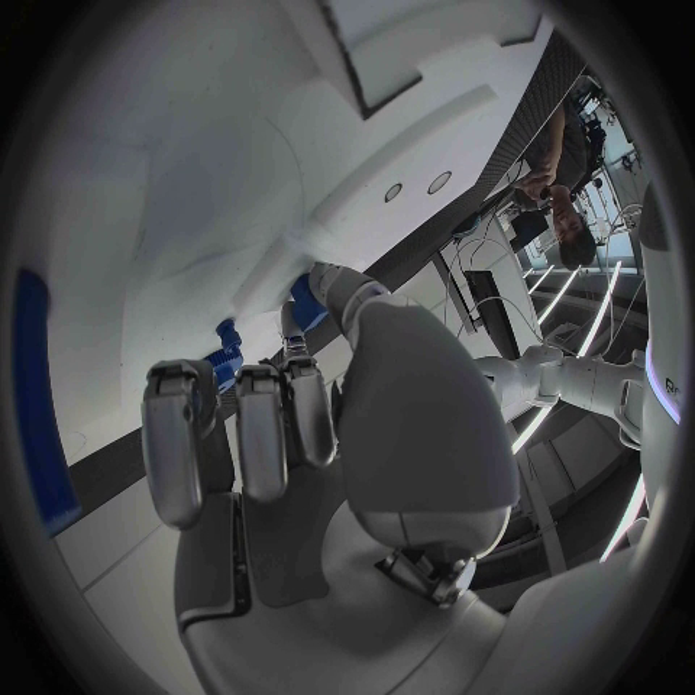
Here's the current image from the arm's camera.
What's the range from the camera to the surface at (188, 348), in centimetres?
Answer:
Depth: 11 centimetres.
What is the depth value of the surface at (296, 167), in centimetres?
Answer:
That's 6 centimetres.
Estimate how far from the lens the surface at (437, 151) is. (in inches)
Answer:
Maybe 3 inches.
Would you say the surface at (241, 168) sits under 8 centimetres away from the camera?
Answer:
Yes.
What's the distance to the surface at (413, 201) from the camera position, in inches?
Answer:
Looks like 5 inches.
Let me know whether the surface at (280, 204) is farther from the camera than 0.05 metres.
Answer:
Yes.
